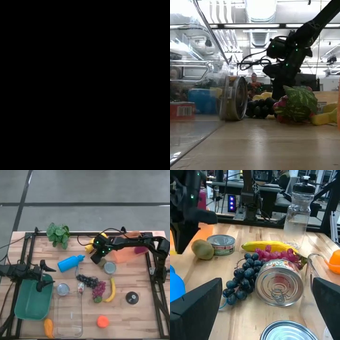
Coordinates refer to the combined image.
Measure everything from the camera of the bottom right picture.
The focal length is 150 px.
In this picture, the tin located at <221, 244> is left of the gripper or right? left
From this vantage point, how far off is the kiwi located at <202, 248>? 38.9 centimetres
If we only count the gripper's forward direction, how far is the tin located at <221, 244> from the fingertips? 31.5 centimetres
